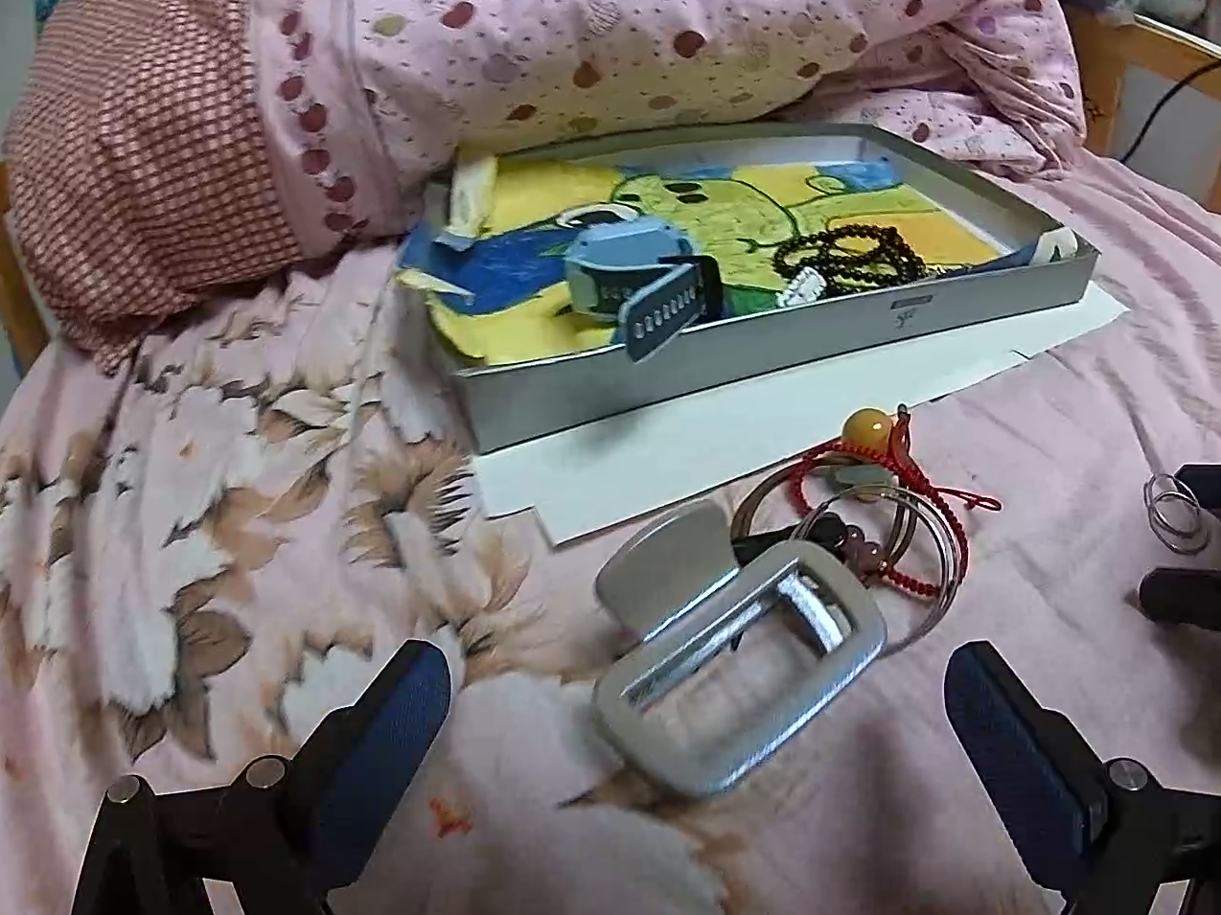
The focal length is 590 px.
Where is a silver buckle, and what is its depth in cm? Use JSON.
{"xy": [675, 586], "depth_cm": 12.3}
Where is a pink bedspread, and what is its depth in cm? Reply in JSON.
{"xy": [610, 911], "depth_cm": 9.8}
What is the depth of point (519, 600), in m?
0.158
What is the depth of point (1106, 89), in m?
0.435
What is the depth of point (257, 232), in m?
0.265
